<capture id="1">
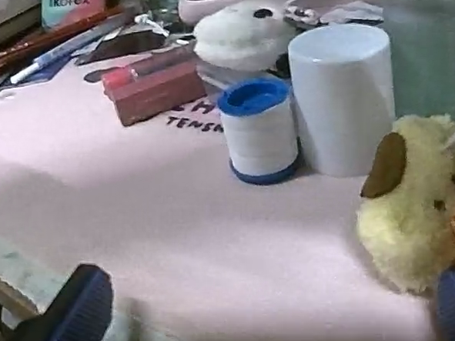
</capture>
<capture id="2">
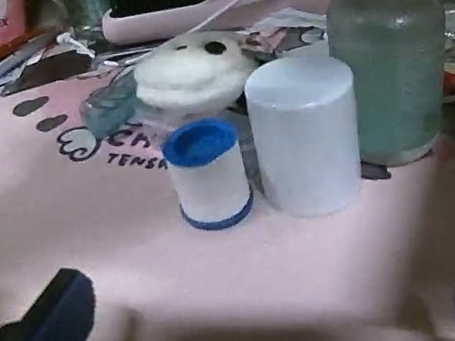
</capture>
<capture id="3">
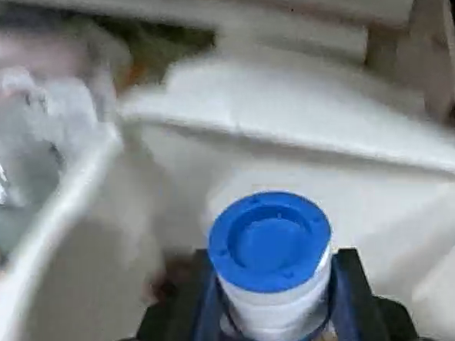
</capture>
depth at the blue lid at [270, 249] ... 12 centimetres
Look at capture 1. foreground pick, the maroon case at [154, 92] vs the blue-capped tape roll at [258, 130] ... The blue-capped tape roll
